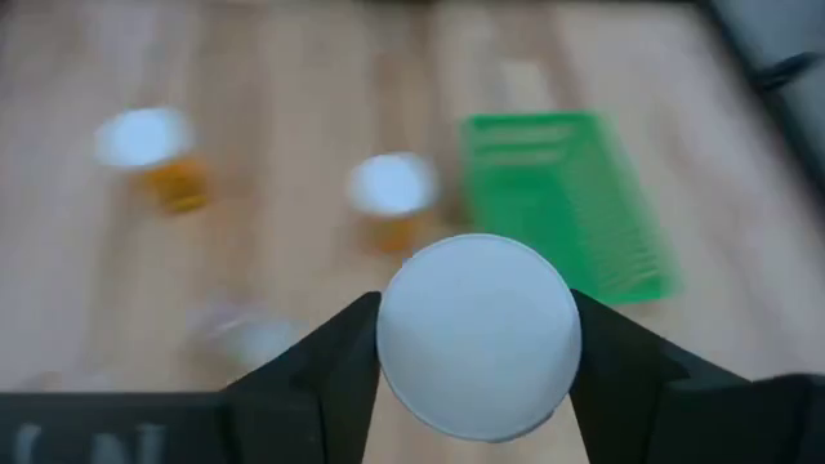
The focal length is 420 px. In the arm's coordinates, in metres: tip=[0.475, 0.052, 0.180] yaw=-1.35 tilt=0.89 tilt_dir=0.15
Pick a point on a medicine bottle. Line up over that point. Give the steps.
Medicine bottle: pixel (477, 338)
Spot straight below the gripper: (458, 306)
Gap right in the image ≈ 0.000 m
Gap up in the image ≈ -0.014 m
Image right, in the arm's axes = (cos(yaw), sin(yaw)) = (cos(-1.35), sin(-1.35)) = (0.219, -0.976)
Image up, in the arm's axes = (-sin(yaw), cos(yaw)) = (0.976, 0.219)
Move = gap right * image right + gap up * image up = 0.000 * (0.219, -0.976) + (-0.014) * (0.976, 0.219) = (-0.014, -0.003) m
Goal = tip + move = (0.475, 0.052) + (-0.014, -0.003) = (0.461, 0.049) m
Distance to move = sqrt((-0.014)^2 + (-0.003)^2) = 0.014 m
Lined up before moving (within 0.02 m)? 0.014 < 0.02, so yes
